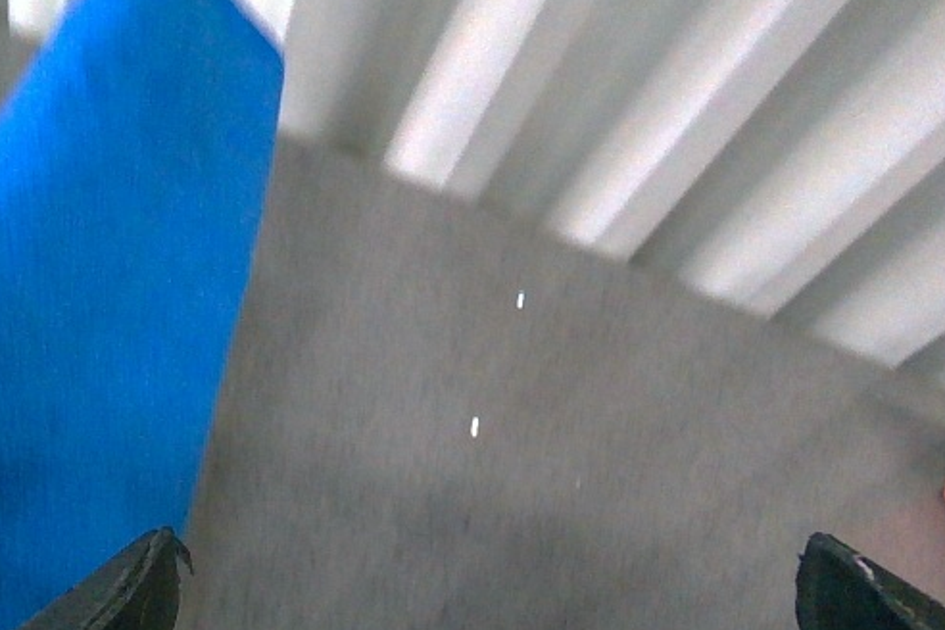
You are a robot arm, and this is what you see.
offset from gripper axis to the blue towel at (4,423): 12 centimeters to the left and 4 centimeters down
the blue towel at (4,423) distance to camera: 21 centimeters
